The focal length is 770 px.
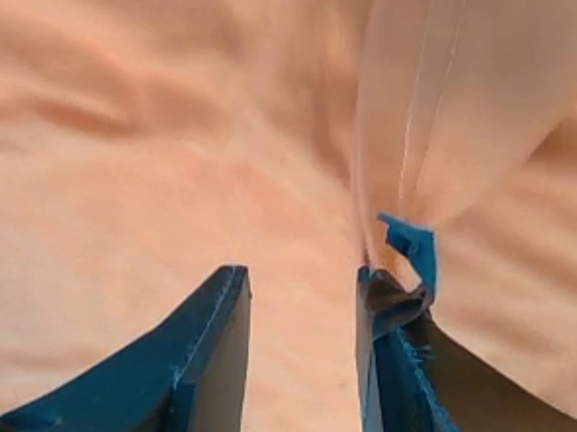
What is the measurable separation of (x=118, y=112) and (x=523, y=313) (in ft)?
0.451

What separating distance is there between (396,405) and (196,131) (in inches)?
6.07

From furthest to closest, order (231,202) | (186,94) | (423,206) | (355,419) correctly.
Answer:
1. (355,419)
2. (231,202)
3. (186,94)
4. (423,206)

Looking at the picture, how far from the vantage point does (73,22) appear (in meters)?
0.222

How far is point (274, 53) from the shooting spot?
19.6 cm

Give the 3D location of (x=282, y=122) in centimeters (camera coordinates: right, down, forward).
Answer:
(-0.1, -2.6, 21.1)

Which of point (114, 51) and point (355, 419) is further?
point (355, 419)

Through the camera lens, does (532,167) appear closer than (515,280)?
Yes

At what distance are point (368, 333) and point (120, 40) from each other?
13.2cm

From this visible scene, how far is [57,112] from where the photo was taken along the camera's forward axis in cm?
25.5

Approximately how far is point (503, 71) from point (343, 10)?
0.132ft

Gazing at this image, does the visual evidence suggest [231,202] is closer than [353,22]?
No

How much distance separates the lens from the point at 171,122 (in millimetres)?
233

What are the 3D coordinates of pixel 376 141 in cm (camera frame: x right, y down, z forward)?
(2.3, -1.9, 19.5)

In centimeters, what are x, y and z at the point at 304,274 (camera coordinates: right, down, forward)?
(0.5, 1.9, 25.6)

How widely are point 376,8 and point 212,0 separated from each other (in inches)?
1.81

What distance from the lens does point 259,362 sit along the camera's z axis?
0.306 metres

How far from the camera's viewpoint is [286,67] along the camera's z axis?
0.649 ft

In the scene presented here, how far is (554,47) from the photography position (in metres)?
0.157

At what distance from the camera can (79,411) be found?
0.079m

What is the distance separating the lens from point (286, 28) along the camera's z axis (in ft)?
0.621

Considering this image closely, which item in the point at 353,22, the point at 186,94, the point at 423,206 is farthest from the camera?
the point at 186,94
